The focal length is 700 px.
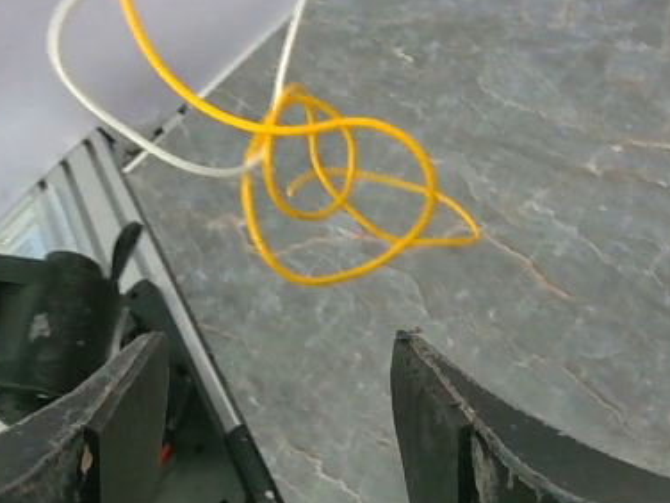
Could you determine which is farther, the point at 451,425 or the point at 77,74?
the point at 77,74

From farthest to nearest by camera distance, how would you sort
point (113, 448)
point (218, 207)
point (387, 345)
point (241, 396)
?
point (218, 207), point (241, 396), point (387, 345), point (113, 448)

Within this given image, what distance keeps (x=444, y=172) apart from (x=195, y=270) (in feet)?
0.611

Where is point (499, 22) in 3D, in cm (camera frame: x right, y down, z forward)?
(10.7, -14.9, 46.4)

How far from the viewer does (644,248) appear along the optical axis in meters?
0.347

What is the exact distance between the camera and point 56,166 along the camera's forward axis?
0.641 meters

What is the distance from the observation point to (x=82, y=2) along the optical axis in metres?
0.565

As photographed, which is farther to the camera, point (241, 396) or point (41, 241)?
point (41, 241)

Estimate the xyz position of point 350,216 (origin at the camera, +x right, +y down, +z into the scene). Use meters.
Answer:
(0.009, -0.022, 0.444)

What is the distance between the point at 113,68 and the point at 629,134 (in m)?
0.436

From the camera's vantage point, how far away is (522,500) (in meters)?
0.071

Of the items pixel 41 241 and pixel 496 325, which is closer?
pixel 496 325

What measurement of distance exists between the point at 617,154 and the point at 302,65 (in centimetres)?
25.6

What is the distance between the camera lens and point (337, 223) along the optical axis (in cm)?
44.7

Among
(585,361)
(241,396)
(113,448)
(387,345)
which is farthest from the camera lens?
(241,396)

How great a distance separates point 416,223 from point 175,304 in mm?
179

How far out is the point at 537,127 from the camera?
1.347 feet

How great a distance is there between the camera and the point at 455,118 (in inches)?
17.43

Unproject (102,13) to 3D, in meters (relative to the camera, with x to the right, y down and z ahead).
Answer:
(-0.197, -0.201, 0.579)

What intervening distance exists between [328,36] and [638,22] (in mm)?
223

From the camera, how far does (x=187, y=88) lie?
656mm

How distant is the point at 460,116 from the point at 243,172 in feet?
0.539

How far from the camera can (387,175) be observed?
0.446 m
